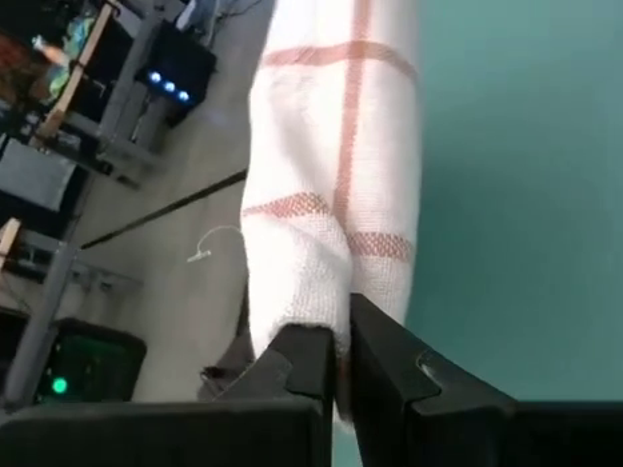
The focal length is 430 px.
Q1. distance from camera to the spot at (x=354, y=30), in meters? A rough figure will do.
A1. 0.14 m from the camera.

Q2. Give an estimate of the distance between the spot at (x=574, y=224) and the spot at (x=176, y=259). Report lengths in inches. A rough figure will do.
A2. Roughly 96 in.

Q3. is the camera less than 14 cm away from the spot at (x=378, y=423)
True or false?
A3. True

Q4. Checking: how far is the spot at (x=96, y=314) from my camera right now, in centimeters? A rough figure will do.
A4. Roughly 302 cm.

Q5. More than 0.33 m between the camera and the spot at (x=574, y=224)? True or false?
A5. False

